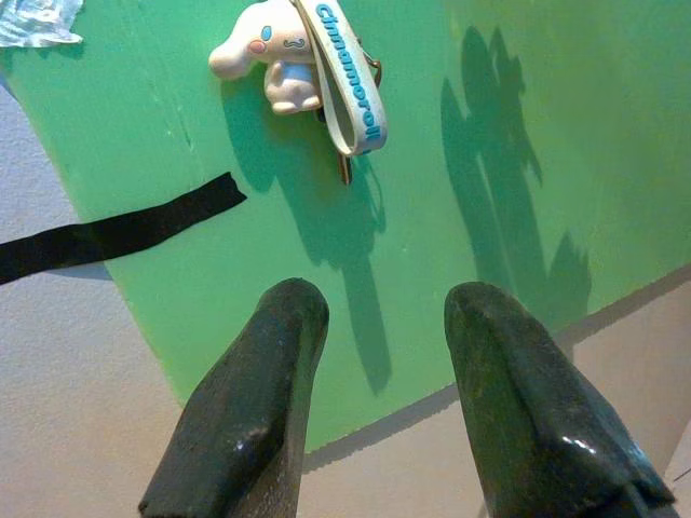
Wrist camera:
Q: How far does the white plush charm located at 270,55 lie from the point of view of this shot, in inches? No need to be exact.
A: Maybe 6 inches.
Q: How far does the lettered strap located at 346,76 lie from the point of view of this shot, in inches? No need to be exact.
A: Maybe 6 inches.
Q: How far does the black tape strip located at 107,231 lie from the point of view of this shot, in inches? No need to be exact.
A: Maybe 7 inches.
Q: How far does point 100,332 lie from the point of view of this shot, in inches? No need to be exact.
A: Maybe 8 inches.
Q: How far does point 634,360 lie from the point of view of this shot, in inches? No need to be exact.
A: Maybe 18 inches.
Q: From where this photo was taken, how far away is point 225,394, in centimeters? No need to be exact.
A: It's about 6 centimeters away.
